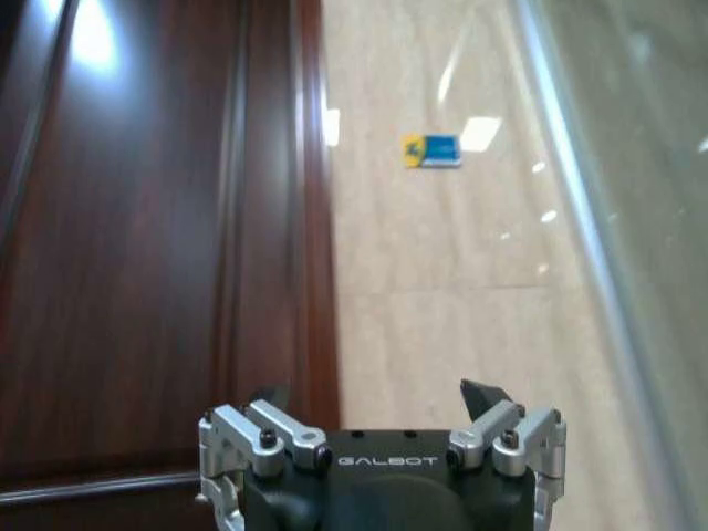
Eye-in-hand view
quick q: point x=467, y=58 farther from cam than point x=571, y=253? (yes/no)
Yes.
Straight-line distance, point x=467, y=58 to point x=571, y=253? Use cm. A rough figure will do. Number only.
41
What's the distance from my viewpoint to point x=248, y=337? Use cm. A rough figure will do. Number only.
67
